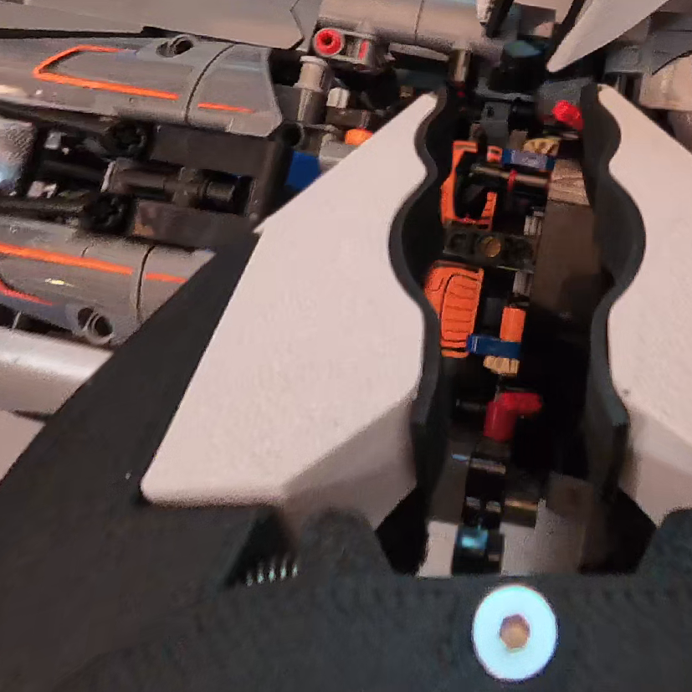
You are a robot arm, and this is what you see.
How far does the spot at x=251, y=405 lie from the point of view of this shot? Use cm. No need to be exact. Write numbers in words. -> eight centimetres
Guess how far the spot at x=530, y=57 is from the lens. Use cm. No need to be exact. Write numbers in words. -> fourteen centimetres
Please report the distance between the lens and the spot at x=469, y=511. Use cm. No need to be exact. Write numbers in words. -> fifteen centimetres
